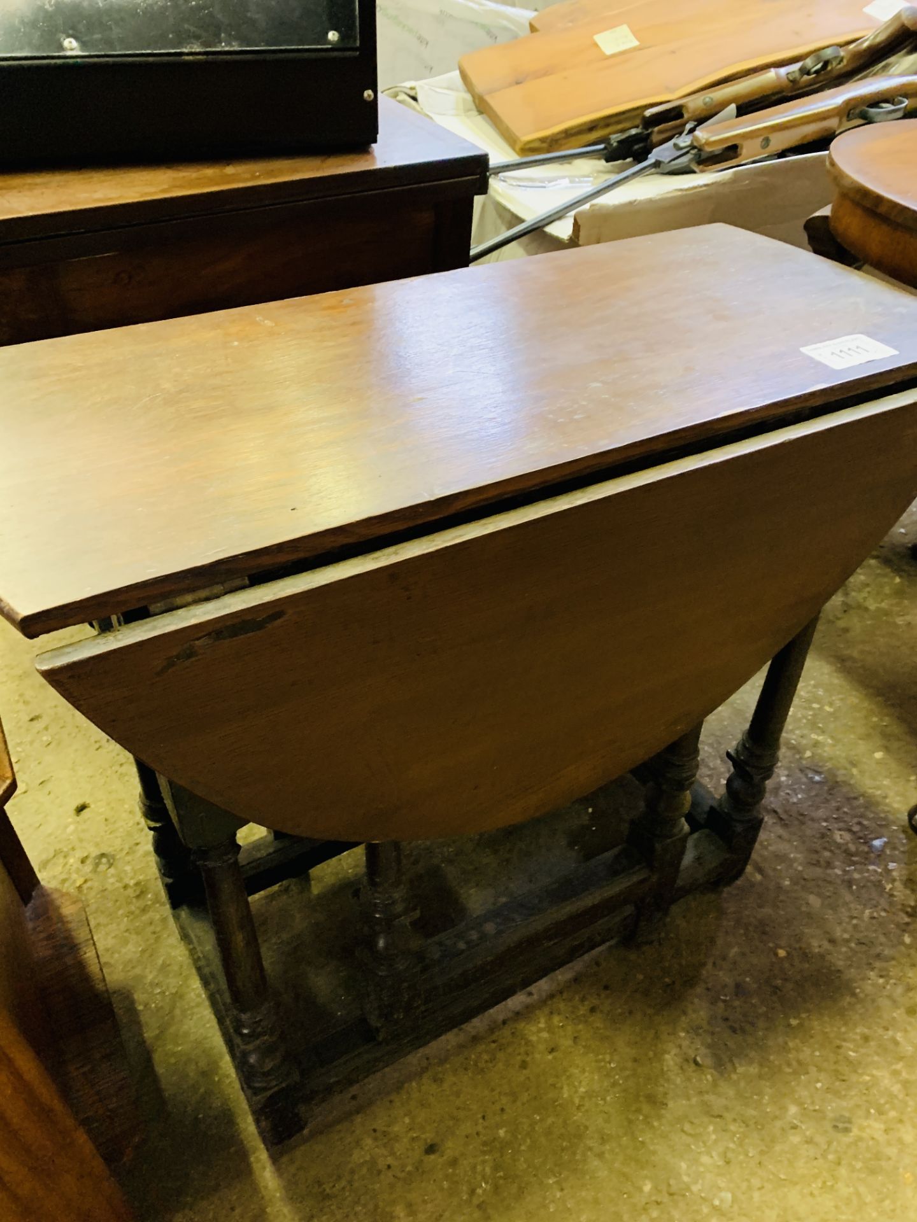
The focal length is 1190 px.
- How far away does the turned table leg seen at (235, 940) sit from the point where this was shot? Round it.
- I'd say 119 centimetres.
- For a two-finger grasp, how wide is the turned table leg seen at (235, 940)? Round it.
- The turned table leg seen at (235, 940): about 4 centimetres.
